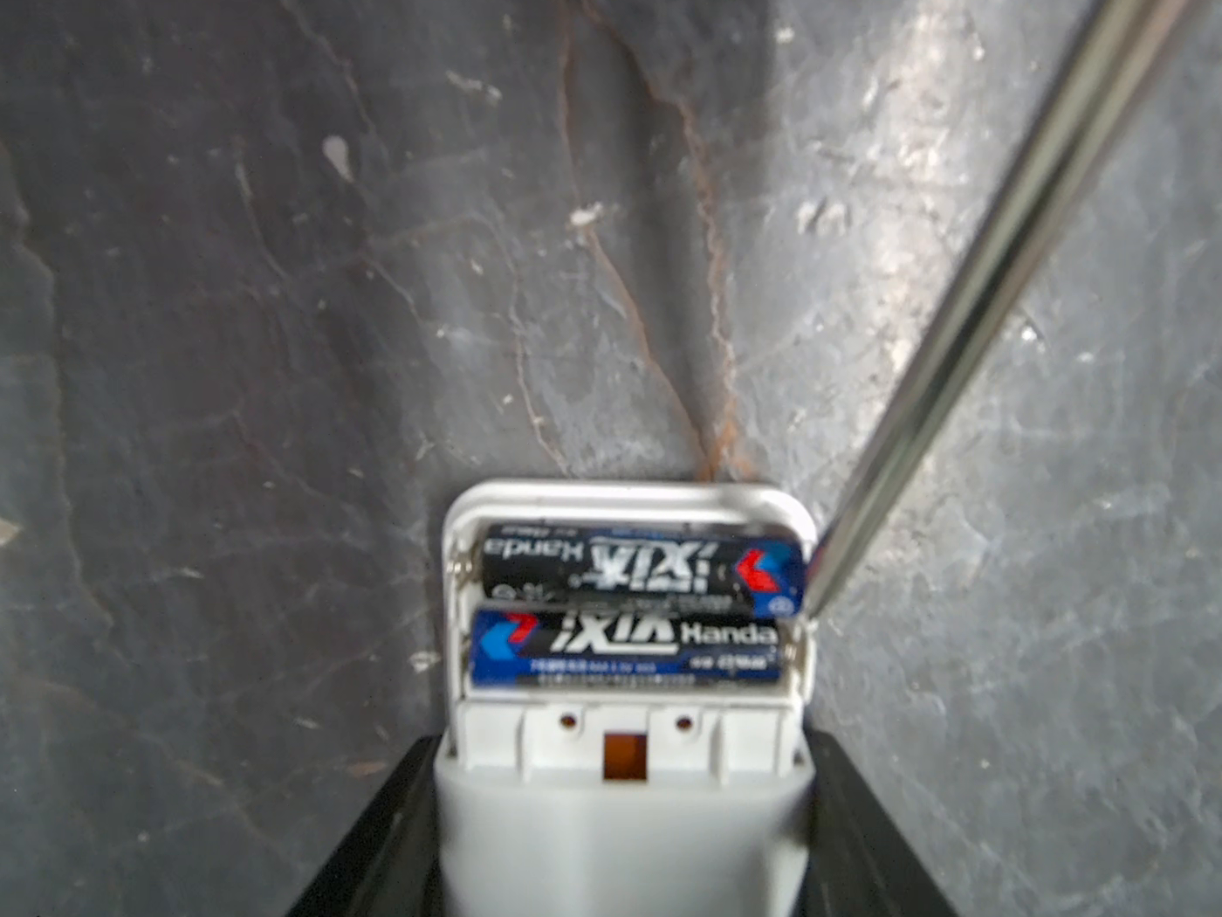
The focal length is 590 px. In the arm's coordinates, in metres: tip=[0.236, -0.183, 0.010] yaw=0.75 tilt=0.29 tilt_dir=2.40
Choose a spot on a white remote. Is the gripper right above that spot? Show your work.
White remote: pixel (626, 859)
Going straight down, the gripper lands at: (616, 778)
Error right in the picture ~ 0.002 m
Error up in the picture ~ 0.001 m
Picture right, in the arm's axes = (cos(yaw), sin(yaw)) = (cos(0.75), sin(0.75)) = (0.732, 0.682)
Picture up, in the arm's axes = (-sin(yaw), cos(yaw)) = (-0.682, 0.732)
Move = error right * picture right + error up * picture up = 0.002 * (0.732, 0.682) + 0.001 * (-0.682, 0.732) = (0.001, 0.002) m
New position = tip + move = (0.236, -0.183) + (0.001, 0.002) = (0.237, -0.181) m
Distance to move = sqrt(0.001**2 + 0.002**2) = 0.002 m
Lined up (within 0.02 m)? 0.002 < 0.02, so yes
